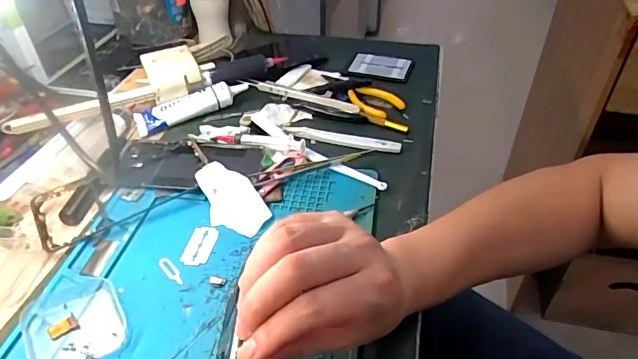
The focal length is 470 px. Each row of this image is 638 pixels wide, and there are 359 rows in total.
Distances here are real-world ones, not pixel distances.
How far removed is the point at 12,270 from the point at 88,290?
8.6 cm

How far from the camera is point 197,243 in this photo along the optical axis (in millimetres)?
404

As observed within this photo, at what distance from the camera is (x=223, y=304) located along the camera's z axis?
0.360 m

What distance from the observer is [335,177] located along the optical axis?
46.6 cm

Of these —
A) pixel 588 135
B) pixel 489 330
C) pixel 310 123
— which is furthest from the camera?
pixel 588 135

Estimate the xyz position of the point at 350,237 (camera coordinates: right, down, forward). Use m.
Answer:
(0.018, 0.033, 0.270)

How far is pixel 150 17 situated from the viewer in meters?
0.653

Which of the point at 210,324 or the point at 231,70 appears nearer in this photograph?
the point at 210,324

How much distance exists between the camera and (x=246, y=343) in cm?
25.2

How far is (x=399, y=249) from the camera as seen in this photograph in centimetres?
33.7

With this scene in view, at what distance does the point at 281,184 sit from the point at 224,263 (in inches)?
4.03

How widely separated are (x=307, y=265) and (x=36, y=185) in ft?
1.187

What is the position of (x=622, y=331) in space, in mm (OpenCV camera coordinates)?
(738, 370, 1138)

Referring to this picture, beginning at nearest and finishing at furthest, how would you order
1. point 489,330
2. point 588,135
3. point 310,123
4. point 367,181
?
point 367,181, point 310,123, point 489,330, point 588,135

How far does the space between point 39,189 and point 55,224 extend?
0.059 m

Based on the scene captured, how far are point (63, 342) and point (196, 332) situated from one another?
0.299ft

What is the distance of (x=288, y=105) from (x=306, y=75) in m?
0.081

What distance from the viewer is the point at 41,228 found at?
41.6 centimetres

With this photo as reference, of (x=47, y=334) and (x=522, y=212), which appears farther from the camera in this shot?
(x=522, y=212)

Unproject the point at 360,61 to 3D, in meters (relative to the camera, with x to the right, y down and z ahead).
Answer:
(0.057, -0.162, 0.643)

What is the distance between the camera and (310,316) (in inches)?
9.49

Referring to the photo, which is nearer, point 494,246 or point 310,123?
point 494,246

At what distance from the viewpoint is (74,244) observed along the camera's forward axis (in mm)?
402
